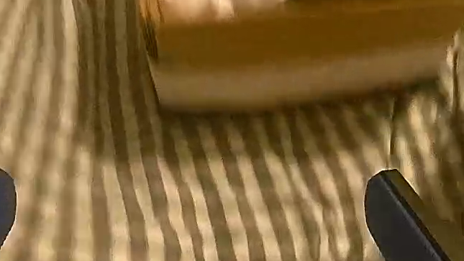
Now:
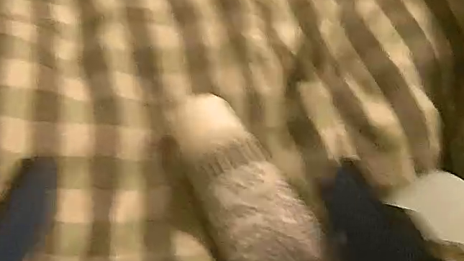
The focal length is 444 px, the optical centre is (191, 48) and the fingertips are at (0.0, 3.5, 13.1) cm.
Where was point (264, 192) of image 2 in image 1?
out of view
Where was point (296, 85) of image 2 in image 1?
out of view
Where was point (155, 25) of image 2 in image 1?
[264, 240]
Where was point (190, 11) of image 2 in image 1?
[286, 232]
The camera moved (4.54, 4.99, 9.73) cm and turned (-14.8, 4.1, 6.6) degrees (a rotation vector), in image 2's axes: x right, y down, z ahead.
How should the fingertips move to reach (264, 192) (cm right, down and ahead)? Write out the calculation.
In image 1: out of view, so can't triangulate
Depth by eye: about 10.8 cm
Right of the camera: about 1.9 cm
Down from the camera: about 3.7 cm
From the fingertips = (right, down, depth) - fingertips = (1.9, 3.7, 10.8) - (0.0, 3.5, 13.1) = (1.9, 0.2, -2.3) cm
Between the fingers? yes
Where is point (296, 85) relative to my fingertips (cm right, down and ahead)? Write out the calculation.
In image 1: out of view, so can't triangulate
Depth by eye: about 15.0 cm
Right of the camera = (x - centre x) * depth / focal length = (296 - 191) * 15.0 / 444 = 3.5 cm
Down from the camera = (y - centre y) * depth / focal length = (85 - 48) * 15.0 / 444 = 1.2 cm
From the fingertips = (right, down, depth) - fingertips = (3.5, 1.2, 15.0) - (0.0, 3.5, 13.1) = (3.5, -2.3, 1.9) cm
Between the fingers? no
